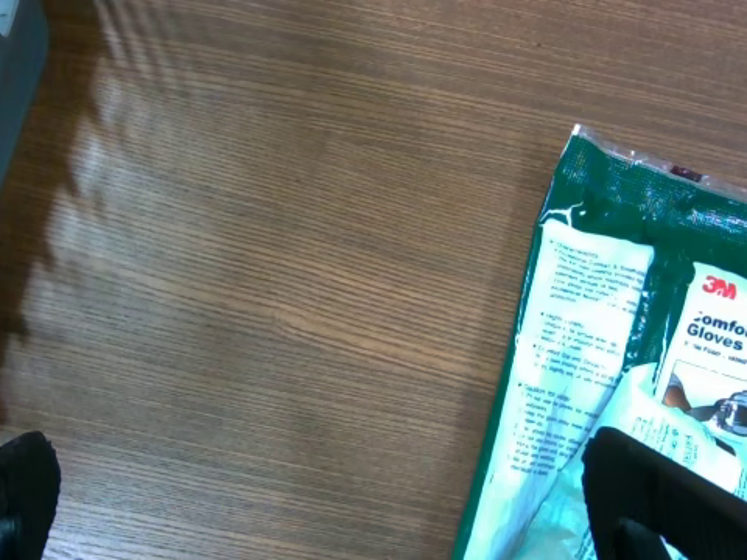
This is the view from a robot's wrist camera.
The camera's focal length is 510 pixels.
The green pack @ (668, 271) — left of the gripper or not? Reply YES or NO. -> NO.
What is the depth gap between the gripper fingertips and the green pack, along the approach direction only? A rough figure will do. -> Approx. 139mm.
